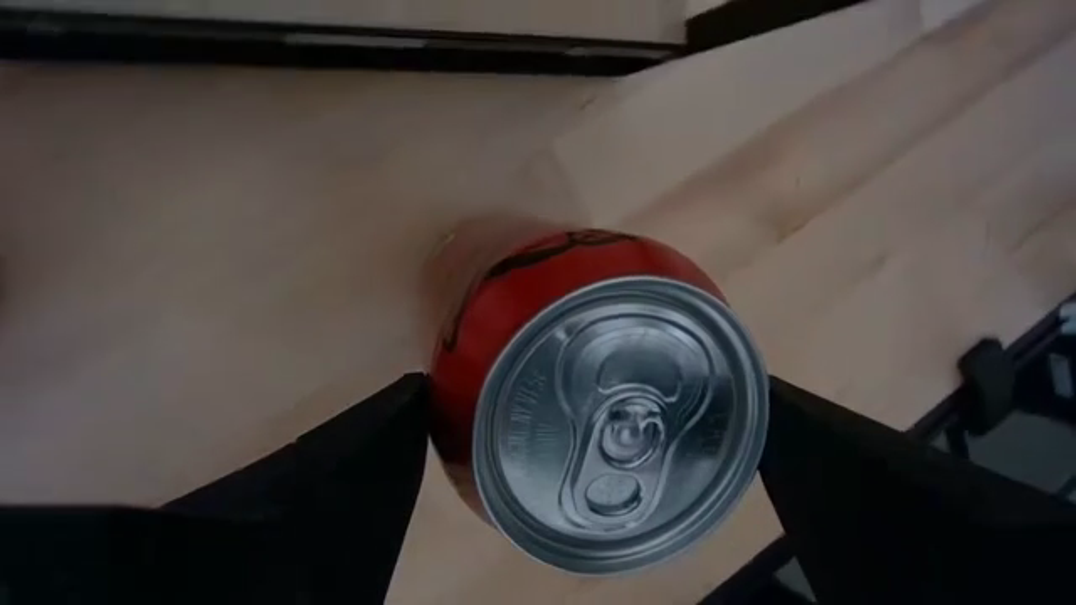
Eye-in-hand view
Set the gripper width for the can: how wide is it in centimeters? Answer: 6.3 centimetres.
How far is the can from where the picture was taken in centimeters? Answer: 9.3 centimetres.
